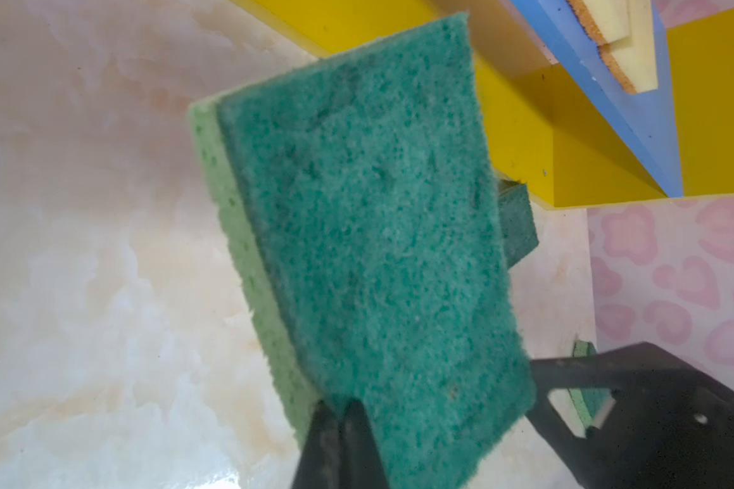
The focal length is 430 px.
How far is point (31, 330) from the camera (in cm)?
18.1
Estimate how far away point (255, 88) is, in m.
0.077
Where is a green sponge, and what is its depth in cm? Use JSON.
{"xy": [346, 164], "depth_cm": 8.9}
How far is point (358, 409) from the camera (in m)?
0.088
